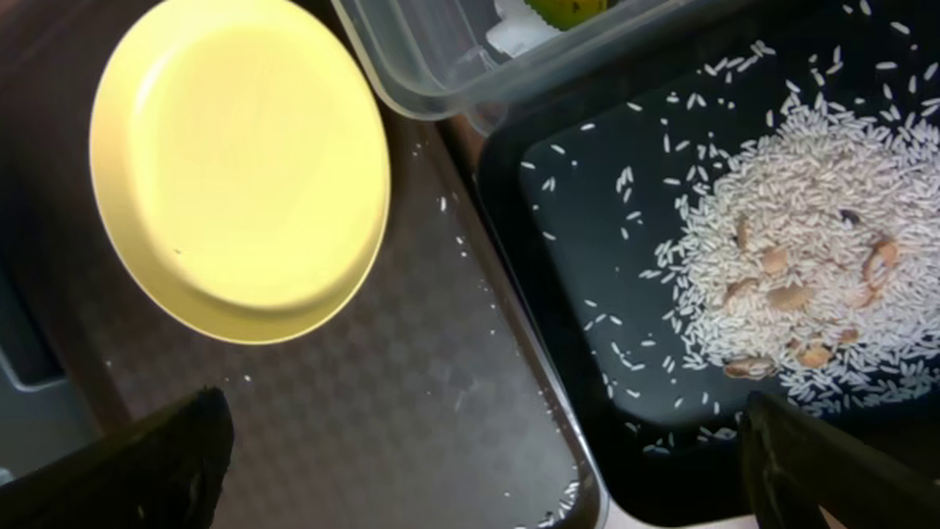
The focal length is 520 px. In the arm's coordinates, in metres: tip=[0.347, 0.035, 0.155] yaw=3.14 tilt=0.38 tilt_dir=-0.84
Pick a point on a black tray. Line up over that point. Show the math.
Black tray: at (675, 488)
Going straight down, the gripper lands at: (566, 270)
Offset right in the image ≈ 0.056 m
Offset up in the image ≈ -0.104 m
Image right, in the arm's axes = (cos(yaw), sin(yaw)) = (cos(3.14), sin(3.14)) = (-1.000, 0.002)
Image up, in the arm's axes = (-sin(yaw), cos(yaw)) = (-0.002, -1.000)
Move = offset right * image right + offset up * image up = 0.056 * (-1.000, 0.002) + (-0.104) * (-0.002, -1.000) = (-0.056, 0.104) m
Target = tip + move = (0.347, 0.035) + (-0.056, 0.104) = (0.291, 0.139) m
Distance to move = sqrt((-0.056)^2 + 0.104^2) = 0.118 m
Lined up already (within 0.02 m)? 0.118 >= 0.02, so no
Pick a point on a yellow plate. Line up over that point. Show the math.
Yellow plate: at (240, 173)
Going straight down, the gripper lands at: (566, 270)
Offset right in the image ≈ -0.182 m
Offset up in the image ≈ 0.045 m
Image right, in the arm's axes = (cos(yaw), sin(yaw)) = (cos(3.14), sin(3.14)) = (-1.000, 0.002)
Image up, in the arm's axes = (-sin(yaw), cos(yaw)) = (-0.002, -1.000)
Move = offset right * image right + offset up * image up = -0.182 * (-1.000, 0.002) + 0.045 * (-0.002, -1.000) = (0.182, -0.045) m
Target = tip + move = (0.347, 0.035) + (0.182, -0.045) = (0.529, -0.010) m
Distance to move = sqrt(0.182^2 + (-0.045)^2) = 0.187 m
Lined up already (within 0.02 m)? 0.187 >= 0.02, so no
